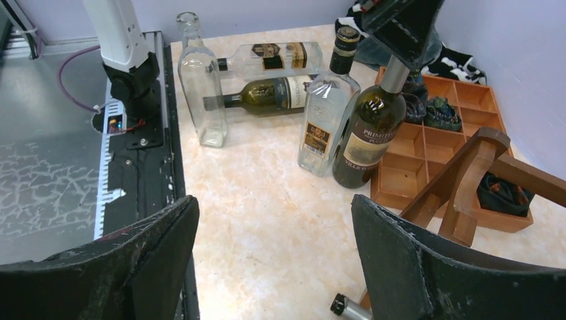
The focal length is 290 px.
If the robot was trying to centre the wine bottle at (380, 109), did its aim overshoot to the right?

no

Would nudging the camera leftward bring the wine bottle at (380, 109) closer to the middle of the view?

no

